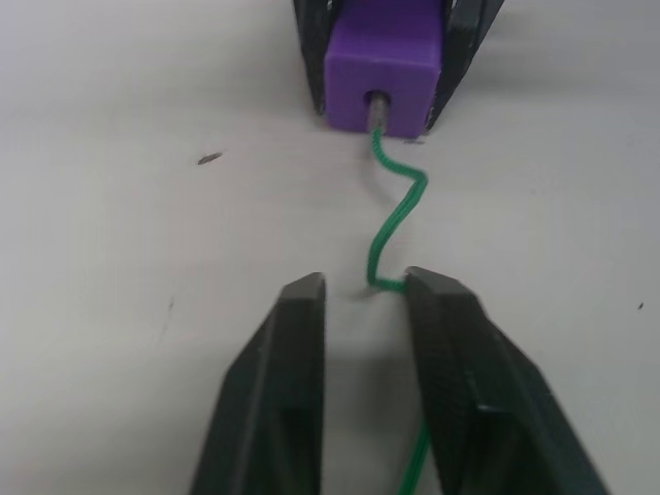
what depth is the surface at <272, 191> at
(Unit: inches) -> 4.6
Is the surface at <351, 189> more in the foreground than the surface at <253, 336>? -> No.
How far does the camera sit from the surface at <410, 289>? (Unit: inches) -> 3.7
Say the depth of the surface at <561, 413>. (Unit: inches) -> 2.4
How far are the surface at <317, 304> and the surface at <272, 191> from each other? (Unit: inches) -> 2.0
